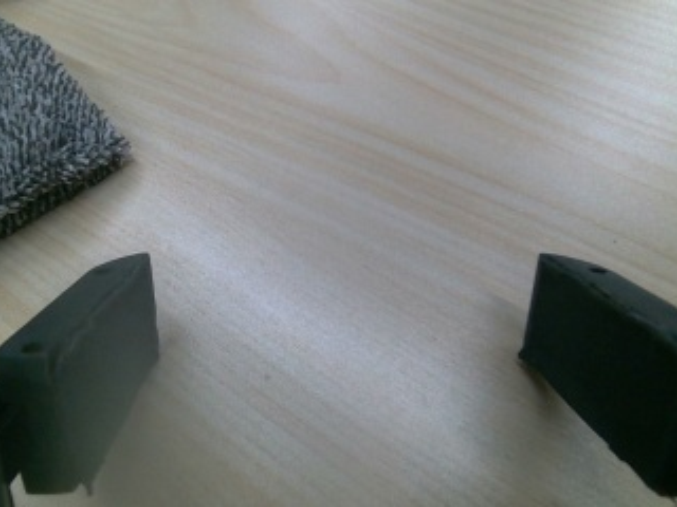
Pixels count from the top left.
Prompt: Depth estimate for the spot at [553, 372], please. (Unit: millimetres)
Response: 86 mm.

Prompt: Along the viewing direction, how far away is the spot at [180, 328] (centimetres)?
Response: 10.2 cm.

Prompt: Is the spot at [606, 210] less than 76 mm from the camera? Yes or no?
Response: No.

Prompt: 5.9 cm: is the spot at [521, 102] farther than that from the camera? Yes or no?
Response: Yes.

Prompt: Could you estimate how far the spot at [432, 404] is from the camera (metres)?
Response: 0.099 m.

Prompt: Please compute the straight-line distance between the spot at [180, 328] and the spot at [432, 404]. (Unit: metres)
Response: 0.058 m.

